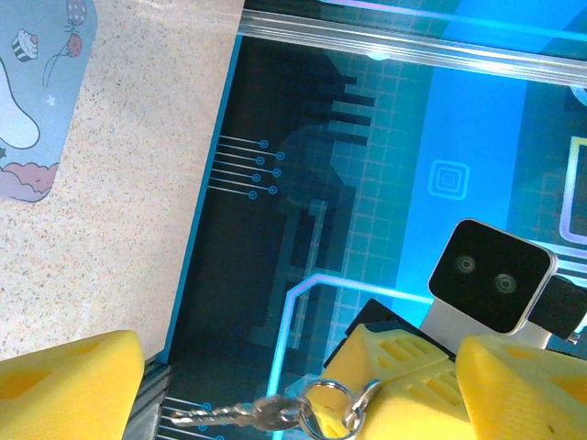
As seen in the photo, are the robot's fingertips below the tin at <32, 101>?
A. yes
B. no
A. yes
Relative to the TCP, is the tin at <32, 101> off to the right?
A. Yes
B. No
B. No
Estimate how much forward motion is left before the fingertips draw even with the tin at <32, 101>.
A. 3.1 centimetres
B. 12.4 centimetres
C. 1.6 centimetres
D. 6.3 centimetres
B. 12.4 centimetres
